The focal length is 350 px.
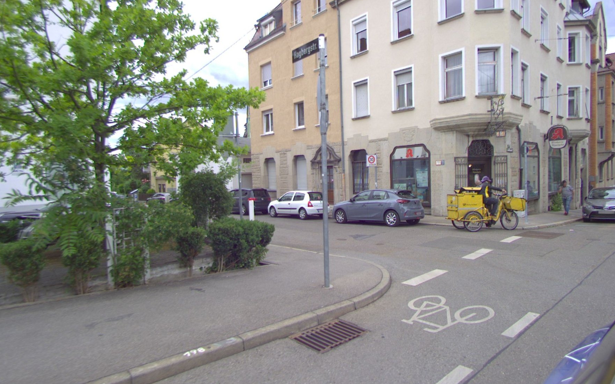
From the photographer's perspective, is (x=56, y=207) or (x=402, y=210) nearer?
(x=56, y=207)

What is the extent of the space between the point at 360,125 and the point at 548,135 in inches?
392

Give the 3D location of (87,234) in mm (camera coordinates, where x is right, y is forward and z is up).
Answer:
(-2902, 4506, -538)

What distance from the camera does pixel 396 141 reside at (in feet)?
56.5

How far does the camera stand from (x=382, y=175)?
18.0 meters

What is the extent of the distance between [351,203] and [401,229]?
10.3ft

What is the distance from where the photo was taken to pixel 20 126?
193 inches

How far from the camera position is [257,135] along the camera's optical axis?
25790 mm

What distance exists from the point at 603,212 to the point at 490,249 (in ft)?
38.0

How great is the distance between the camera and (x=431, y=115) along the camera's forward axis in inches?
624

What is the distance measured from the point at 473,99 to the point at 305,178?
11.5m

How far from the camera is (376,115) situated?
58.9 feet

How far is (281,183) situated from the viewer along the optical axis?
79.0 feet

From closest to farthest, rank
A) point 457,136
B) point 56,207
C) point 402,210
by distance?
point 56,207 < point 402,210 < point 457,136

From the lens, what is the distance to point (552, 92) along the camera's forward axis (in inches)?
766

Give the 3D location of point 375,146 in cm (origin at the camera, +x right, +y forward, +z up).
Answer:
(354, 1809, 231)

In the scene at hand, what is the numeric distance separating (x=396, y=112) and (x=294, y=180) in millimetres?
8608

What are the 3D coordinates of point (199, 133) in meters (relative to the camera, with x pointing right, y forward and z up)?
(-2.43, 7.68, 1.27)

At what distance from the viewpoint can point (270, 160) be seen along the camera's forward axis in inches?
1003

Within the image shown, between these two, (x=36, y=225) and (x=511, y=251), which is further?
(x=511, y=251)

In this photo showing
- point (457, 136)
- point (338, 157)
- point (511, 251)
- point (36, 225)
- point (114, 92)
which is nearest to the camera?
point (36, 225)

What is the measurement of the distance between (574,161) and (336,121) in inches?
661

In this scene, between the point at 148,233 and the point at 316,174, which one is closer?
the point at 148,233
